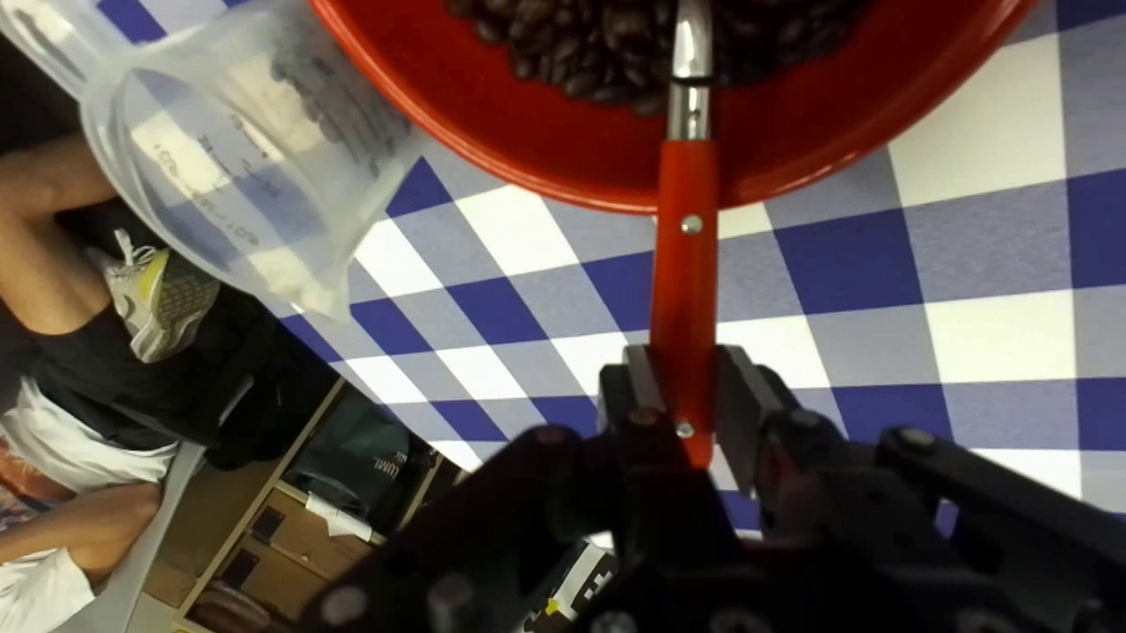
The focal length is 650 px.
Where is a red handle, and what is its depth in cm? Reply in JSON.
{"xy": [682, 331], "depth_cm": 15.6}
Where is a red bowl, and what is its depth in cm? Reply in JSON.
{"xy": [568, 148], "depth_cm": 18.4}
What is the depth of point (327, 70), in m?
0.18
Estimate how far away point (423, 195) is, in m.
0.28
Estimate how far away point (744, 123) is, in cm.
16.9
